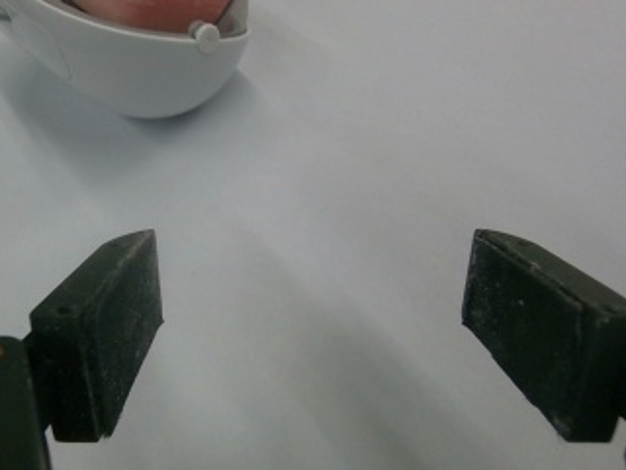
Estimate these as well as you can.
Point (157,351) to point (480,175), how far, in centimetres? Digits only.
13.6

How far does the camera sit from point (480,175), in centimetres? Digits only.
17.2

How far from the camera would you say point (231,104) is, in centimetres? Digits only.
19.3

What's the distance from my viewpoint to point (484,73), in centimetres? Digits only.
20.4

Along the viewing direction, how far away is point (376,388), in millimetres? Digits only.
129

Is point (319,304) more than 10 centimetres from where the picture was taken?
Yes.

